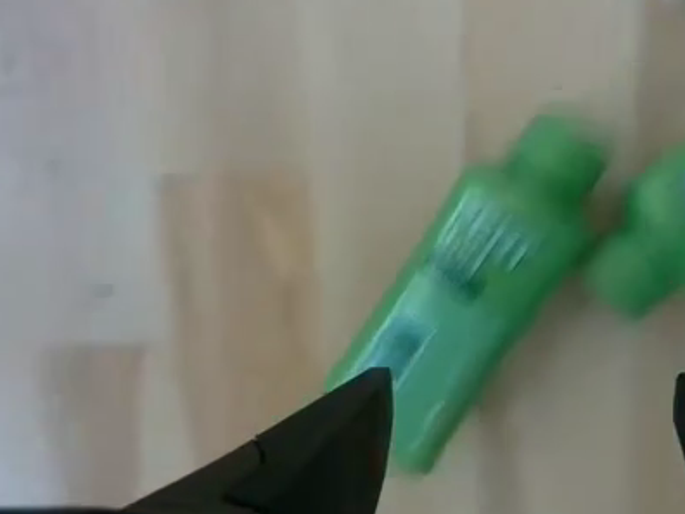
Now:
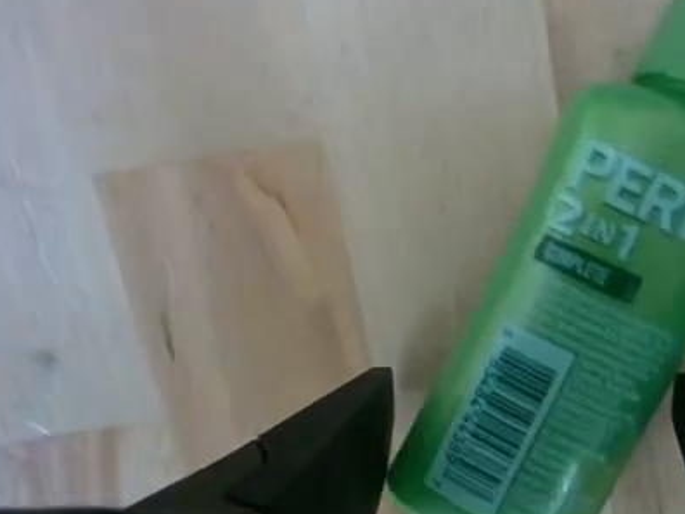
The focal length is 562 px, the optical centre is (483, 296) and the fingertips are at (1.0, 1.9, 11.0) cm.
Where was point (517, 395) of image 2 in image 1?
[400, 349]
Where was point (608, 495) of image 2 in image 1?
[459, 421]
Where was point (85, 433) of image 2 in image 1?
[121, 349]
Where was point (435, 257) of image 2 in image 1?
[371, 258]
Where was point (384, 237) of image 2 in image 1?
[339, 239]
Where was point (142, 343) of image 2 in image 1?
[168, 289]
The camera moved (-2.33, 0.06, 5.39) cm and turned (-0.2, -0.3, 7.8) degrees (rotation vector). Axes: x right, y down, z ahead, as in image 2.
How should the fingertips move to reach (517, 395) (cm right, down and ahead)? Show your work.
Match in image 1: (400, 349)
Lens distortion: small
Corrected for the turn = (400, 349) rotated by (0.2, 0.3, -7.8) degrees = (411, 358)
Shift in x = 411 - 517 = -106 px
Pixels from centre = 411 - 483 = -72 px
Depth = (focal length * move right - pixels from centre * move ahead) / shift = (562 * (-2.33) - (-72) * 5.39) / (-106) = (-1309.46 - (-388.08)) / (-106) = -921.38 / (-106) = 8.7 cm
Right of the camera = (x - centre x) * depth / focal length = (517 - 483) * 8.7 / 562 = 0.5 cm
Down from the camera = (y - centre y) * depth / focal length = (395 - 296) * 8.7 / 562 = 1.5 cm
From the fingertips = (right, down, depth) - fingertips = (0.5, 1.5, 8.7) - (1.0, 1.9, 11.0) = (-0.5, -0.4, -2.3) cm
If I closed now, would that point be between the fingertips? maybe
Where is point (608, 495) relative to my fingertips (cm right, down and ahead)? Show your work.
Match in image 1: (459, 421)
Lens distortion: small
Corrected for the turn = (459, 421) rotated by (0.2, 0.3, -7.8) degrees = (479, 421)
Shift in x = 479 - 608 = -129 px
Pixels from centre = 479 - 483 = -4 px
Depth = (focal length * move right - pixels from centre * move ahead) / shift = (562 * (-2.33) - (-4) * 5.39) / (-129) = (-1309.46 - (-21.56)) / (-129) = -1287.9 / (-129) = 10.0 cm
Right of the camera = (x - centre x) * depth / focal length = (608 - 483) * 10.0 / 562 = 2.2 cm
Down from the camera = (y - centre y) * depth / focal length = (495 - 296) * 10.0 / 562 = 3.5 cm
From the fingertips = (right, down, depth) - fingertips = (2.2, 3.5, 10.0) - (1.0, 1.9, 11.0) = (1.2, 1.6, -1.0) cm
If I closed now, would that point be between the fingertips? maybe
